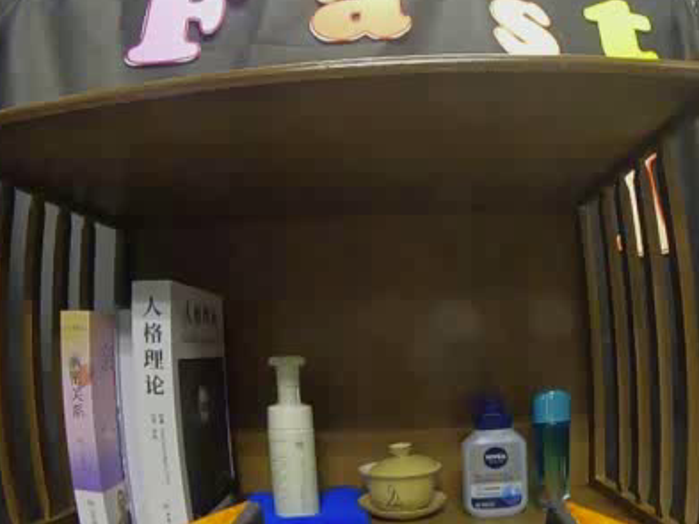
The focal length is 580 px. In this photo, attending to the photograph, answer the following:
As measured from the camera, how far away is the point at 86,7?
50.09 inches

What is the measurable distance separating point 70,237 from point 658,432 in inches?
23.15

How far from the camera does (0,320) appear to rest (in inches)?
16.49

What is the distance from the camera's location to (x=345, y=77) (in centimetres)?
32.8

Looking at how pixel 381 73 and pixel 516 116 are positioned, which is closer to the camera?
pixel 381 73

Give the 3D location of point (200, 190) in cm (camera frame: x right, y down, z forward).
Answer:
(-14.4, -7.8, 54.5)

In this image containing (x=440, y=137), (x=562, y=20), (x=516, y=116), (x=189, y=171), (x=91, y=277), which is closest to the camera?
(x=516, y=116)

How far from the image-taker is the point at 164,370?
0.452 m

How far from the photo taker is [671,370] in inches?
15.44

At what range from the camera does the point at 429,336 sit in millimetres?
632

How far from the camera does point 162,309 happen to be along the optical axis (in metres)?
0.465

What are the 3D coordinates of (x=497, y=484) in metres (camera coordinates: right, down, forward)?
(0.136, 0.242, 0.503)

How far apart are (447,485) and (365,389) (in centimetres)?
15.3

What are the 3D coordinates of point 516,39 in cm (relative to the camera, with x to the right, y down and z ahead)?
(39.8, -63.7, 130.5)

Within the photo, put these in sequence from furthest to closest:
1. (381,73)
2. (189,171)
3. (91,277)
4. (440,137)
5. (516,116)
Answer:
(91,277)
(189,171)
(440,137)
(516,116)
(381,73)

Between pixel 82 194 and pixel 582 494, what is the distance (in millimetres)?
618

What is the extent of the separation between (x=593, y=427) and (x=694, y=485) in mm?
232

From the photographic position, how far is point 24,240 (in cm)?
49.4

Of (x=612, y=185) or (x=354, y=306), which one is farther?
(x=354, y=306)

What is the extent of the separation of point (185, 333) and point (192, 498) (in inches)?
6.51

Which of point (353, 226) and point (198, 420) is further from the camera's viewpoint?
point (353, 226)

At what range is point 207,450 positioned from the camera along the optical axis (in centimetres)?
51.0

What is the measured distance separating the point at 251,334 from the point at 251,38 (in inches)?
37.73
